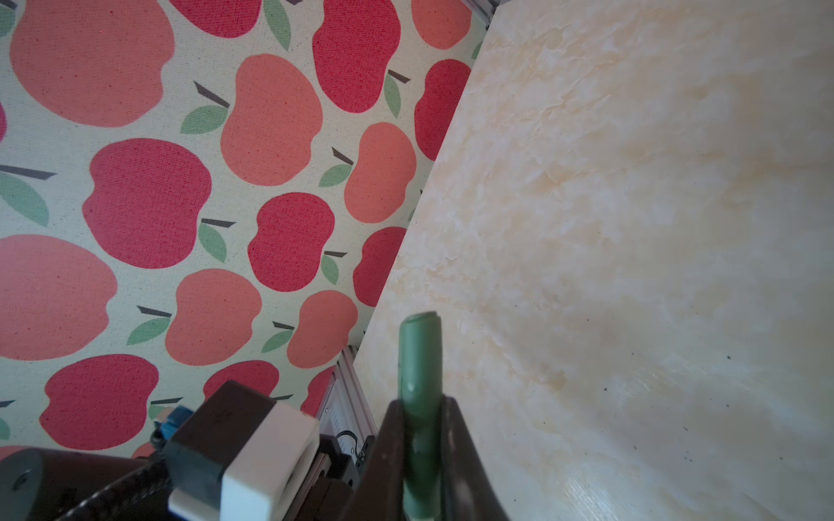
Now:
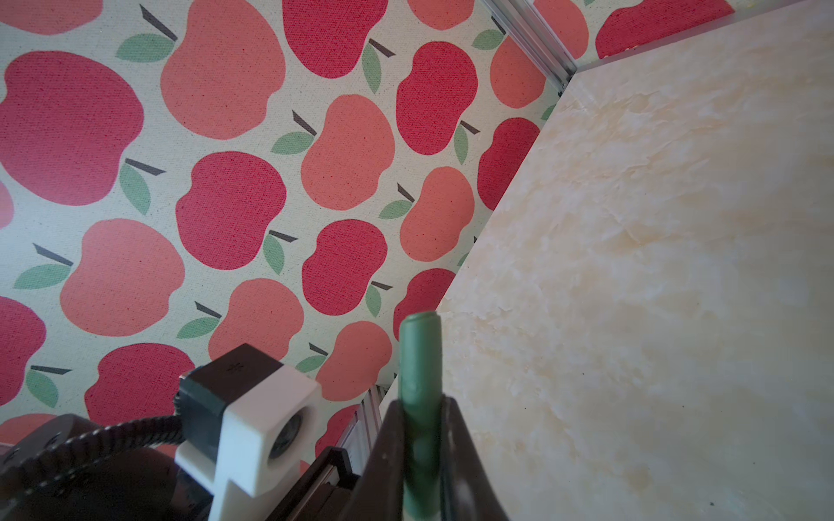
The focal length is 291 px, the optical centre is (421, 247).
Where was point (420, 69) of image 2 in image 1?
[334, 16]
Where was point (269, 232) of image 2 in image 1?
[201, 221]
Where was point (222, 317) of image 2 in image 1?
[172, 315]
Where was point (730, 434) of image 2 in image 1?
[619, 335]
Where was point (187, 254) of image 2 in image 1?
[113, 260]
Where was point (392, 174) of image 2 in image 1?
[324, 139]
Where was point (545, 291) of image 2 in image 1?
[483, 237]
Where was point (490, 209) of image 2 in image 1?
[431, 160]
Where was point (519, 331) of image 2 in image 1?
[464, 277]
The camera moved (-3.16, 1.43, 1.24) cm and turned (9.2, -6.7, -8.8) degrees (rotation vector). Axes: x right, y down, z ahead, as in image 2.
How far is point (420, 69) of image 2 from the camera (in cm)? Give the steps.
Match in image 1: (334, 16)
Lens distortion: small, but non-square pixels can throw off triangulation
Depth by eye ≈ 51.6 cm
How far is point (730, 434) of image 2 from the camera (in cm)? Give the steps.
Match in image 1: (619, 335)
Lens distortion: small, but non-square pixels can throw off triangulation
Depth by eye ≈ 20.0 cm
